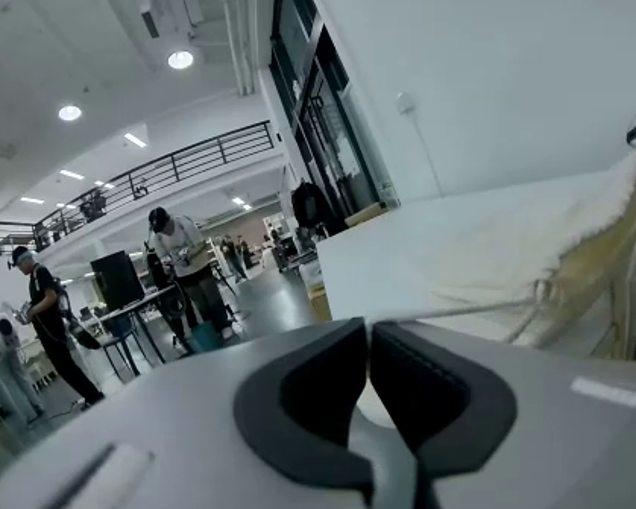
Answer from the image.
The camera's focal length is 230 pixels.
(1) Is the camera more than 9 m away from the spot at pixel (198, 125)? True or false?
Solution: false
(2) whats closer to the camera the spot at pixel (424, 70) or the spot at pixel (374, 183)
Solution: the spot at pixel (424, 70)
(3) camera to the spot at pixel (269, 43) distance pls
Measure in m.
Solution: 3.82 m
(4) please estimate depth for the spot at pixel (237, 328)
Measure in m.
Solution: 2.92 m
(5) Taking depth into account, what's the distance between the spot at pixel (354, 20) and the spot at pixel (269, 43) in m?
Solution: 4.57 m
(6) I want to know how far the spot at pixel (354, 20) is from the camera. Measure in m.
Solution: 0.91 m
